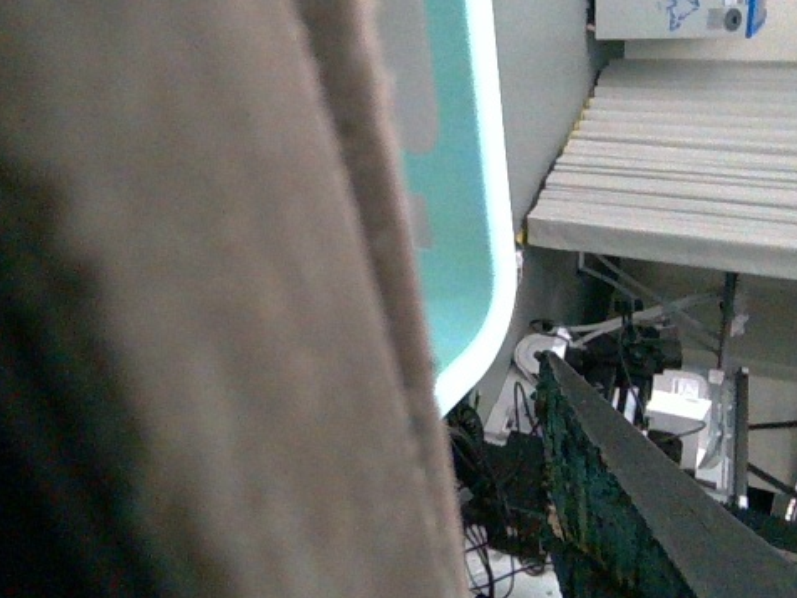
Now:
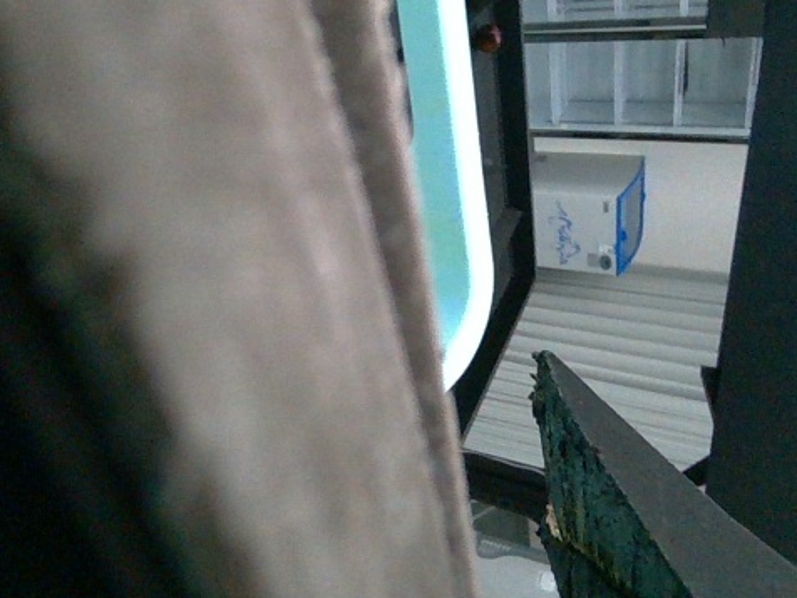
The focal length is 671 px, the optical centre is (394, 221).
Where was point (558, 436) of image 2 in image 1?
on the gripper
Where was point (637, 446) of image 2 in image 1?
on the gripper
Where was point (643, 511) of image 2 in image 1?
on the gripper
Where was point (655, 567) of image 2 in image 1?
on the gripper
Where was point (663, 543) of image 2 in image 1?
on the gripper
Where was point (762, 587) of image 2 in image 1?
on the gripper
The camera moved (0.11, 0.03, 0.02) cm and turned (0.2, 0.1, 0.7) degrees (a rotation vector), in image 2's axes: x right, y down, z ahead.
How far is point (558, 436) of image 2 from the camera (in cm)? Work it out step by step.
Match in image 1: it moves with the camera, so can't triangulate
Depth by eye ≈ 8.9 cm
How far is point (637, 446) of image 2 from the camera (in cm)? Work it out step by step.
Match in image 1: it moves with the camera, so can't triangulate
Depth by eye ≈ 7.5 cm
